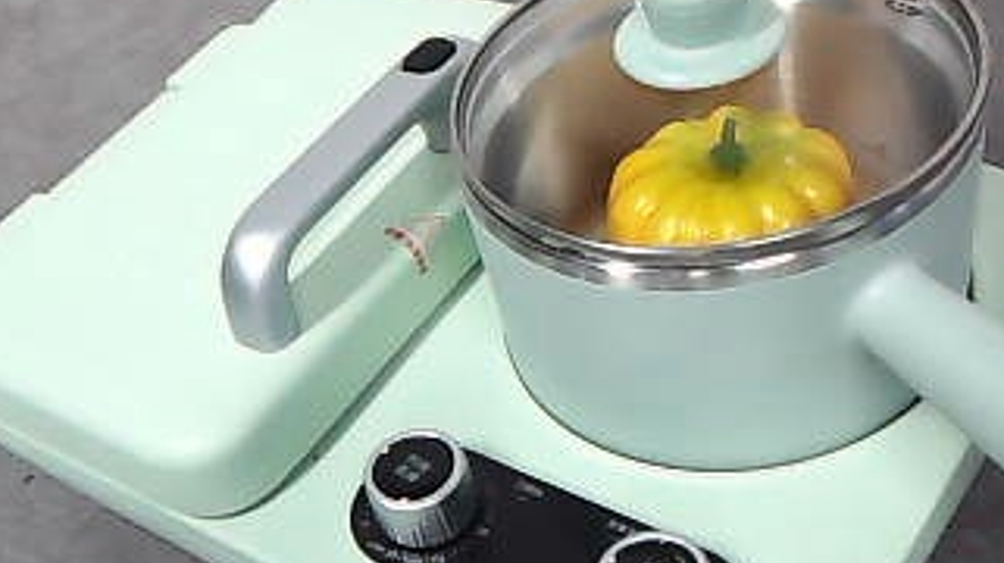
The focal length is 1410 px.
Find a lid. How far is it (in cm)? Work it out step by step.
Pixel: (827, 26)
Edge pixels: (453, 126), (984, 85)
Apparent span = sqrt((984 - 453)^2 + (126 - 85)^2) = 533 px
True span: about 15.2 cm
Distance from the camera = focal length * true span / apparent span = 1410 * 15.2 / 533 = 40.2 cm
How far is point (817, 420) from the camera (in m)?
0.41
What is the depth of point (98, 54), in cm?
79.1
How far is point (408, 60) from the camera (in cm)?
49.5
